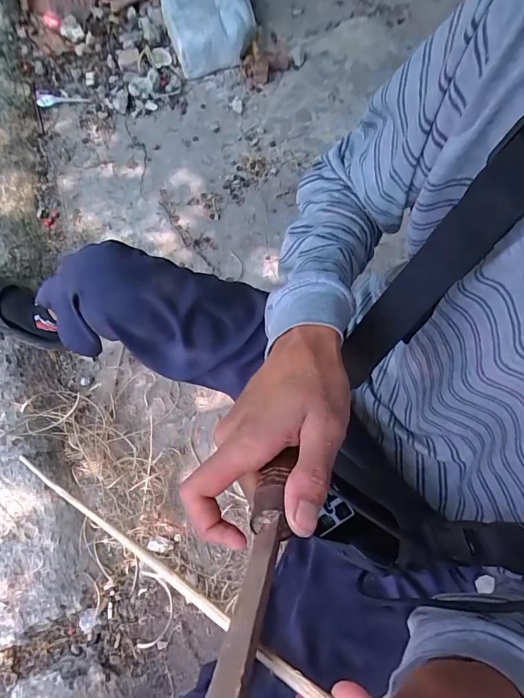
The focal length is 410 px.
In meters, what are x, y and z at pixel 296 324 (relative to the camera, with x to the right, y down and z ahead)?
(0.022, -0.015, 0.297)

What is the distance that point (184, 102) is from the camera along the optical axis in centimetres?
125.2

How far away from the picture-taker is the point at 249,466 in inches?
9.13

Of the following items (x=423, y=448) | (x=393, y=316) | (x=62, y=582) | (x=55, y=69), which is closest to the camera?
(x=393, y=316)

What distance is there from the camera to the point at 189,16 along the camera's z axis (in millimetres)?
1217

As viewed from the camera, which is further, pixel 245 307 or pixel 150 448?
pixel 150 448

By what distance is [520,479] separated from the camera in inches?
13.41

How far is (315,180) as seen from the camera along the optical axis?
1.427ft

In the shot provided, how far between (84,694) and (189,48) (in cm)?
157.8

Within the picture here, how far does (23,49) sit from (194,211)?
0.74 metres

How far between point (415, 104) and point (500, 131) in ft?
0.24

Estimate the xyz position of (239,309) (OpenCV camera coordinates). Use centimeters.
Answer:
(-3.2, -4.7, 54.2)

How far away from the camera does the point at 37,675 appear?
0.69m

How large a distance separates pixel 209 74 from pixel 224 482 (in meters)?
1.36

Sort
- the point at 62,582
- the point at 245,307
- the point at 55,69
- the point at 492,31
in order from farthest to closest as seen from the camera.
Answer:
the point at 55,69 → the point at 62,582 → the point at 245,307 → the point at 492,31

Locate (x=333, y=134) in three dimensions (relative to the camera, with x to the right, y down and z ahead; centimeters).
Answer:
(18.8, -58.6, 125.6)

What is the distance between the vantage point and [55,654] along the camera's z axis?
739 millimetres

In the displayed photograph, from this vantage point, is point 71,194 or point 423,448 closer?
point 423,448

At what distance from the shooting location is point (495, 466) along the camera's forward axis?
14.37 inches

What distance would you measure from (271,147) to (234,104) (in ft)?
0.59

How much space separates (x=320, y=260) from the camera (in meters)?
0.36

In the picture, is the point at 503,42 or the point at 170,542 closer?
the point at 503,42

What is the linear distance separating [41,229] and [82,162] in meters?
0.24
